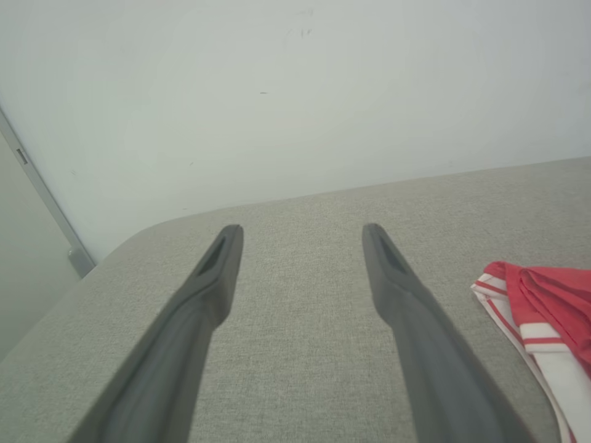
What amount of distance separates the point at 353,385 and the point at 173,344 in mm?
181

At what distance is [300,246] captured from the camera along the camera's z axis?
36.6 cm

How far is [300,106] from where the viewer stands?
624mm

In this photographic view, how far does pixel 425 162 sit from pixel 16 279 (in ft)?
3.208

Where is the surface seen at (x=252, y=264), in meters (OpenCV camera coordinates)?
(-0.050, 0.050, 0.358)

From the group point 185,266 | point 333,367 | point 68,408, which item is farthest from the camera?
point 185,266

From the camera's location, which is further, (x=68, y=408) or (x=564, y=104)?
(x=564, y=104)

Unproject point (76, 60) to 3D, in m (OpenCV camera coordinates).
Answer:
(-0.463, -0.340, 0.633)

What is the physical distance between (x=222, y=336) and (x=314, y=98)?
1.650ft

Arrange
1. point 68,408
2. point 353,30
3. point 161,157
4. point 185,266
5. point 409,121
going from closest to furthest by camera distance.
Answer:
point 68,408, point 185,266, point 353,30, point 409,121, point 161,157

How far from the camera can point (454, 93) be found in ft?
1.880

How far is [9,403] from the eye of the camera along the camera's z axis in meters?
0.277

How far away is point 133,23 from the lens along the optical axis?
0.586 m

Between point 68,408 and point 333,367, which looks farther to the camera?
point 68,408

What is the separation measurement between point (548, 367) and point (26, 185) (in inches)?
40.25

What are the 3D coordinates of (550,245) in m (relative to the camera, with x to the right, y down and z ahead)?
(0.244, 0.024, 0.267)

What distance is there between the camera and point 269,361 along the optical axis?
0.795 ft

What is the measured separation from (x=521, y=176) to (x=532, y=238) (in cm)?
16.9

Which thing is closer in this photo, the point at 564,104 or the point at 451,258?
the point at 451,258

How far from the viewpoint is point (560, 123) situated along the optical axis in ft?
1.880

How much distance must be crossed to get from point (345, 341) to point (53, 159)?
2.836 ft

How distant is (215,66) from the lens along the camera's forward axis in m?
0.607

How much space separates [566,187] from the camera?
0.345 metres
